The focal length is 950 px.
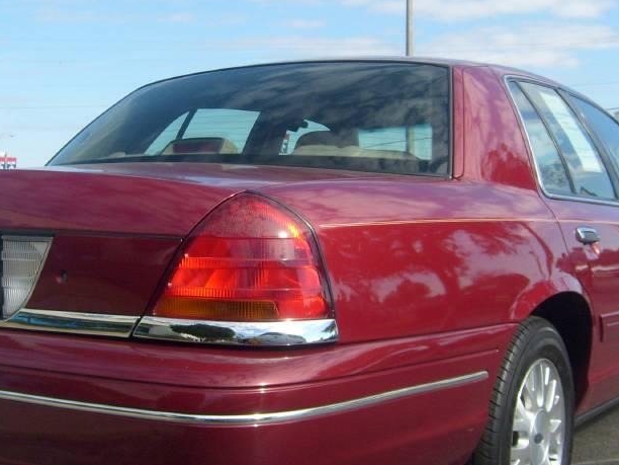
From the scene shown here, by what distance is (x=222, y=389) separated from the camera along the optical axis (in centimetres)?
200

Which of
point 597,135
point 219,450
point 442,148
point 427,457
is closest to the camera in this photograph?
point 219,450

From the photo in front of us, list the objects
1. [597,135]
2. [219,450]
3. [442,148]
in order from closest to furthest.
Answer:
[219,450]
[442,148]
[597,135]

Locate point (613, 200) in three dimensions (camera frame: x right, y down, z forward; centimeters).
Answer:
(124, -13, 395)

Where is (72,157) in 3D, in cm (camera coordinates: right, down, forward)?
(-87, -28, 345)

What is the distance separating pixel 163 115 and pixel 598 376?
72.5 inches

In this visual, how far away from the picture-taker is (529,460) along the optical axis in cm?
298

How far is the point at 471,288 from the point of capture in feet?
8.60

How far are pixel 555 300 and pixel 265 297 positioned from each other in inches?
54.7

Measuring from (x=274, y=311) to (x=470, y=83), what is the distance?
4.74 feet

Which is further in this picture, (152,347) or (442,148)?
(442,148)

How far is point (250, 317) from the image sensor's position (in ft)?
6.92

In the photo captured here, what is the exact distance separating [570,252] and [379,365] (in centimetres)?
120

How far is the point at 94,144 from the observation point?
11.5ft

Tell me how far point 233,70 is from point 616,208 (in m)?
1.62

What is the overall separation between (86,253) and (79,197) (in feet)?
0.53

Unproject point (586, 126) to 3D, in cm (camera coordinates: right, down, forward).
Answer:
(117, -45, 408)

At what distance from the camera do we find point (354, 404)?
2.19m

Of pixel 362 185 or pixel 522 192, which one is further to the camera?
pixel 522 192

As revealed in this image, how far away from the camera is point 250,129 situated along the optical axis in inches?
125

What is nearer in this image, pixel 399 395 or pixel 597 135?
pixel 399 395

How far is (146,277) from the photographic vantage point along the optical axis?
216cm

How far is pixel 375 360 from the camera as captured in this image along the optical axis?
2255mm
